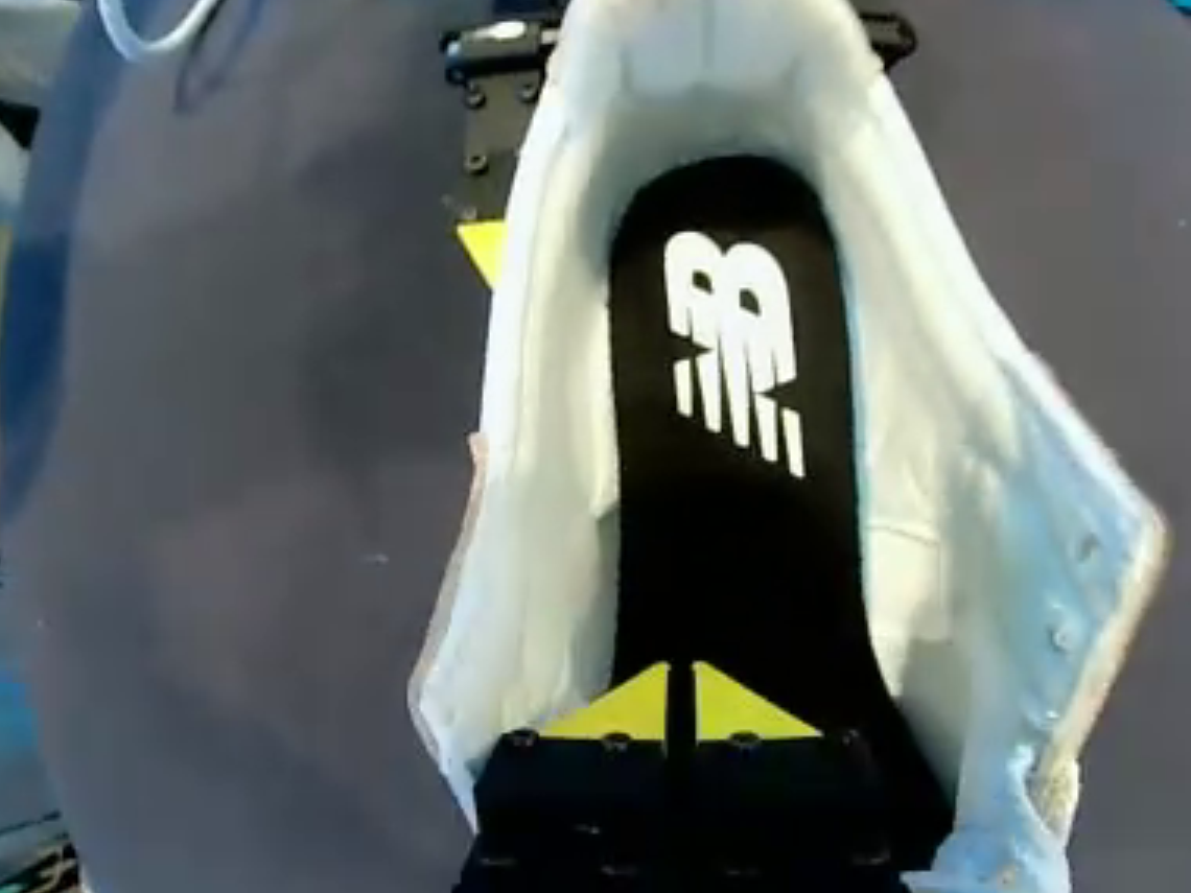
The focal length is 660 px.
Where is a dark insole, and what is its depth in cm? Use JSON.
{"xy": [741, 540], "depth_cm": 14.8}
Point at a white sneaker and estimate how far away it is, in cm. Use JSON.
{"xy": [775, 452], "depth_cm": 14.9}
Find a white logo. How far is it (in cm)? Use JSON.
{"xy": [725, 296], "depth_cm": 15.4}
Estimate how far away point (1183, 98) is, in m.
0.208
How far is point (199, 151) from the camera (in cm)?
21.1
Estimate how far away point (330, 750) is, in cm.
17.2
